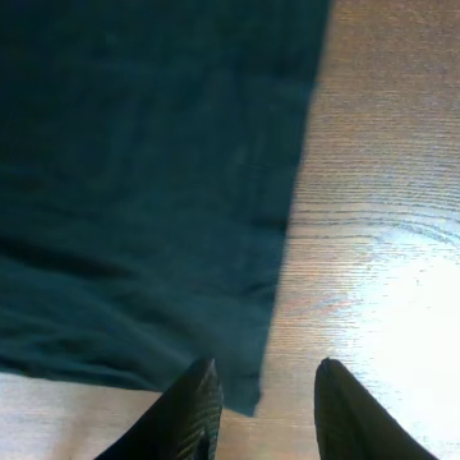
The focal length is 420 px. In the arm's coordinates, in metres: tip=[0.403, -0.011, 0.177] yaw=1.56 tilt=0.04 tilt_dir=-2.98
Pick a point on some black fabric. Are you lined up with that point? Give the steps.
Black fabric: at (83, 125)
Where the gripper would land: (269, 171)
Gap right in the image ≈ -0.116 m
Gap up in the image ≈ 0.029 m
Image right, in the arm's axes = (cos(yaw), sin(yaw)) = (cos(1.56), sin(1.56)) = (0.011, 1.000)
Image up, in the arm's axes = (-sin(yaw), cos(yaw)) = (-1.000, 0.011)
Move = gap right × image right + gap up × image up = -0.116 × (0.011, 1.000) + 0.029 × (-1.000, 0.011) = (-0.030, -0.116) m
New position = tip + move = (0.403, -0.011) + (-0.030, -0.116) = (0.373, -0.127) m
Distance to move = √((-0.030)² + (-0.116)²) = 0.120 m
Lined up (within 0.02 m)? 0.120 ≥ 0.02, so no
